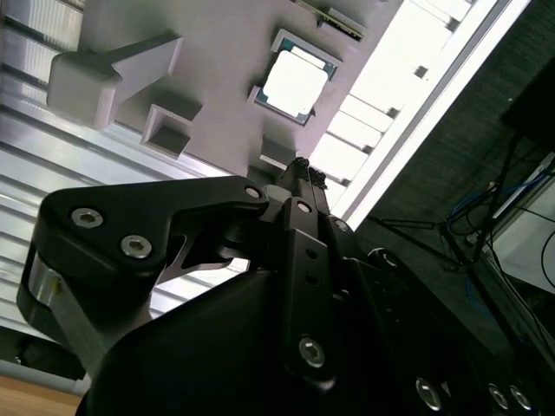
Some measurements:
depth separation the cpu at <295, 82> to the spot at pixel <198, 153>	5.5 centimetres
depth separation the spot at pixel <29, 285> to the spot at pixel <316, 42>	19.2 centimetres
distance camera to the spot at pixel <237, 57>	28.2 centimetres
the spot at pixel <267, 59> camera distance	28.1 centimetres
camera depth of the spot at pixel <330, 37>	27.0 centimetres
